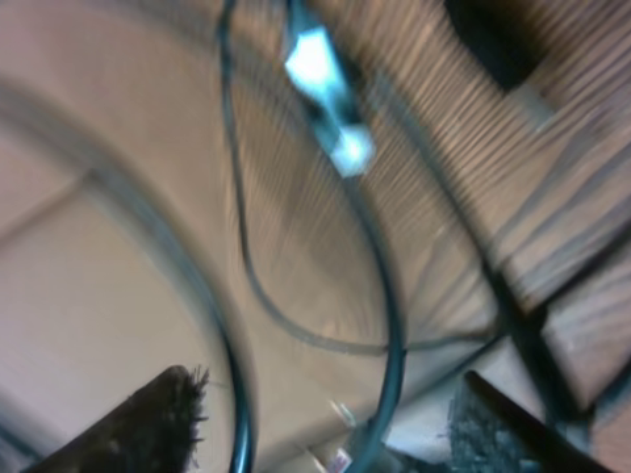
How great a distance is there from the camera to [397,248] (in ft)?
0.831

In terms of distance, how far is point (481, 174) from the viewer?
0.544 feet

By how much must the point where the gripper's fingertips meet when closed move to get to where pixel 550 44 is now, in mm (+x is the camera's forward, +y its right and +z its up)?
(20, 62, 88)

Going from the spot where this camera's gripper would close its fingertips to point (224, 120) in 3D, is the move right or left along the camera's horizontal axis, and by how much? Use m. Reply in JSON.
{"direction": "left", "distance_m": 0.067}

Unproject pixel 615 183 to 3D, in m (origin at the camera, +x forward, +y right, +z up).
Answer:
(0.129, 0.094, 0.017)

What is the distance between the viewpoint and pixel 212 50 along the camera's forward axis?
0.245 meters

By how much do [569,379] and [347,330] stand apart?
242 millimetres

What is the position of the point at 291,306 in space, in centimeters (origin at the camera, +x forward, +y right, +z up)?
(54.1, -3.0, -8.9)

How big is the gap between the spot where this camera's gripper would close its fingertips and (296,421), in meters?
0.846

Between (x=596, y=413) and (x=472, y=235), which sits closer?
(x=472, y=235)

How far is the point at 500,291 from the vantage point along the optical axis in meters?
0.210

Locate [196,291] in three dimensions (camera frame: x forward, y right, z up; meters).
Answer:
(0.929, -0.255, -0.117)

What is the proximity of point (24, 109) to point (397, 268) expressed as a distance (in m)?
0.649

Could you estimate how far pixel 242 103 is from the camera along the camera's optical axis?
26.2 cm

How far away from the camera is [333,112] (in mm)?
205

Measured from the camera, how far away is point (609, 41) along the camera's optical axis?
10.5 cm

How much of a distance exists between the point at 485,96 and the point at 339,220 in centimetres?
14.9

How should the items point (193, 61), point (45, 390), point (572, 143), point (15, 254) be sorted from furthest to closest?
point (15, 254) → point (45, 390) → point (193, 61) → point (572, 143)

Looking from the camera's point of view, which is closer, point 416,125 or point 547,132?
point 547,132

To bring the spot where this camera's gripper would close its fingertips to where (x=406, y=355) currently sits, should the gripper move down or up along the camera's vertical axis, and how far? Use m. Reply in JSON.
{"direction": "down", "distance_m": 0.069}

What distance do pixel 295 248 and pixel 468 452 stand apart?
30.1 centimetres

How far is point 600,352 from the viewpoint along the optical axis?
0.189 m

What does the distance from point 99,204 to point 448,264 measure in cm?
91.2

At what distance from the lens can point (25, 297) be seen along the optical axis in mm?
859

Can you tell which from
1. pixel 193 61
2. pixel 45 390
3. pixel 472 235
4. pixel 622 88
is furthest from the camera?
pixel 45 390

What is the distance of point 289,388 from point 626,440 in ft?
2.392

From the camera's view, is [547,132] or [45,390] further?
[45,390]
